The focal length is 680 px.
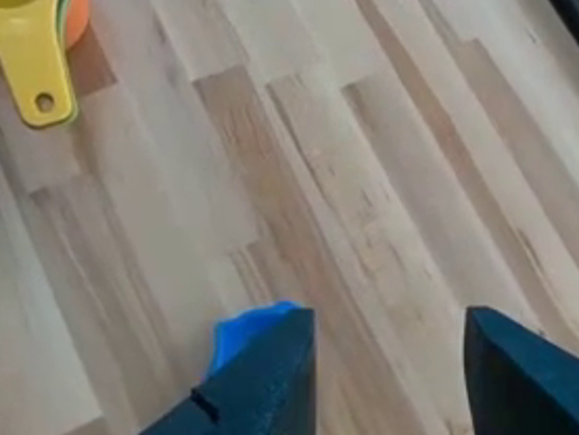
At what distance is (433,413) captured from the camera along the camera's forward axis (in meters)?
0.412

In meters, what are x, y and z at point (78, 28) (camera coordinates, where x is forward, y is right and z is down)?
(0.450, -0.136, -0.123)

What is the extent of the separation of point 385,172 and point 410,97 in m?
0.061

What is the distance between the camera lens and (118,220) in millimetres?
435

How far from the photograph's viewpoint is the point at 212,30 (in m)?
0.480

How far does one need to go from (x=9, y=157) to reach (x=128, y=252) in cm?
9.8

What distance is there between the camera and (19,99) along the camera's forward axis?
1.304 ft

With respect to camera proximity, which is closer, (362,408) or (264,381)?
(264,381)

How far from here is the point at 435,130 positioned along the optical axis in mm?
469

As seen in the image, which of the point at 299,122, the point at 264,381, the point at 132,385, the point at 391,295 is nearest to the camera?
the point at 264,381

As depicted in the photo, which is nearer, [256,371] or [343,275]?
[256,371]

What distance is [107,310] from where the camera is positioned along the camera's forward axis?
1.371 feet

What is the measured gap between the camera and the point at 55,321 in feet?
1.357

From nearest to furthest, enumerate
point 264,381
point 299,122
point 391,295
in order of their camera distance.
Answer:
1. point 264,381
2. point 391,295
3. point 299,122

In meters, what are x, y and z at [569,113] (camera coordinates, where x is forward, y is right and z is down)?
(0.480, 0.204, -0.075)

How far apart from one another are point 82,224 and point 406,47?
0.836ft

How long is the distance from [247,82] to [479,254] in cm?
19.6

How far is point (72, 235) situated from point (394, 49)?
0.834ft

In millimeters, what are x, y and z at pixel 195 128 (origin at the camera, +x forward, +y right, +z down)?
(457, -62, -59)

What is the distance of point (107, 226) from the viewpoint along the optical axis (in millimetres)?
433

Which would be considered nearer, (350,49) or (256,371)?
(256,371)

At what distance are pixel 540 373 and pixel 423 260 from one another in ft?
1.204

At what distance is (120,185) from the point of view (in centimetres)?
44.2
